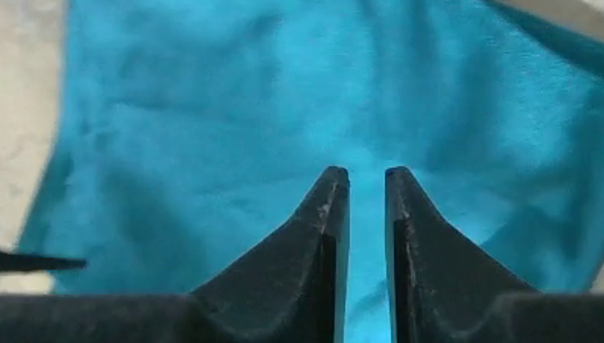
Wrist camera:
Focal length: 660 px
Report the depth value at the spot at pixel (238, 41). Report lengths in centimetres.
22.9 cm
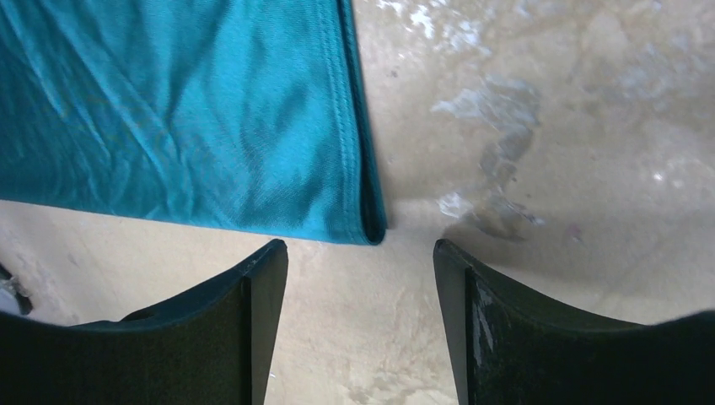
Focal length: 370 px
Report the depth value at the spot at pixel (451, 149). Report lengths in centimetres.
13.0 cm
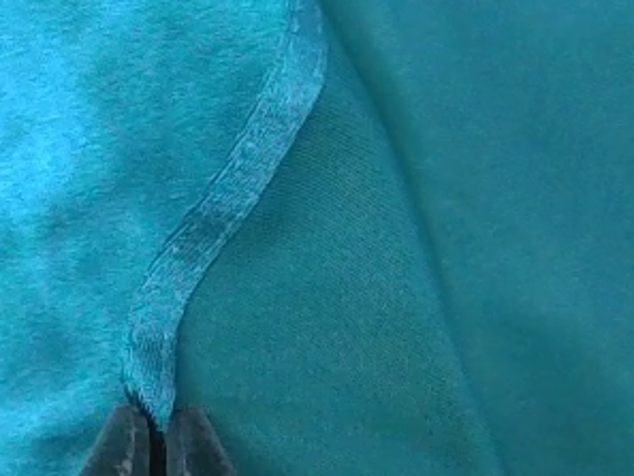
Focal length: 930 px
Report the depth value at the spot at pixel (551, 203). Report lengths in centimetres.
15.9 cm
